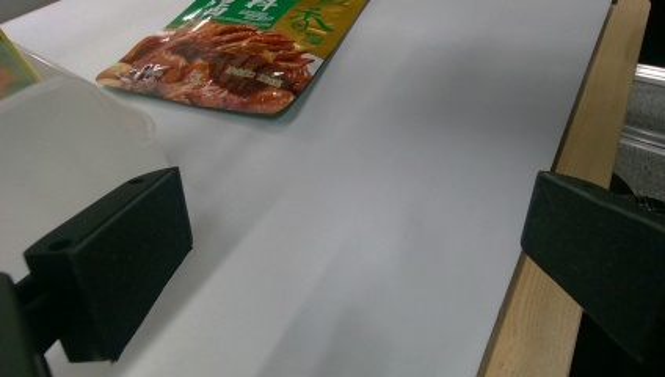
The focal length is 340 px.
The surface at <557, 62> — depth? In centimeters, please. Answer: 25.6 centimeters.
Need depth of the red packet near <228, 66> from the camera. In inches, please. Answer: 9.8 inches.
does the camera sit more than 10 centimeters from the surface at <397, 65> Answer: Yes.
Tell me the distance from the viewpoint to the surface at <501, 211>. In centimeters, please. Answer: 17.5 centimeters.
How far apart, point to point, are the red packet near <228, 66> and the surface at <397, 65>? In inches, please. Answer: 5.0 inches.
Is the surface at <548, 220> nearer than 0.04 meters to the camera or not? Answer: No.
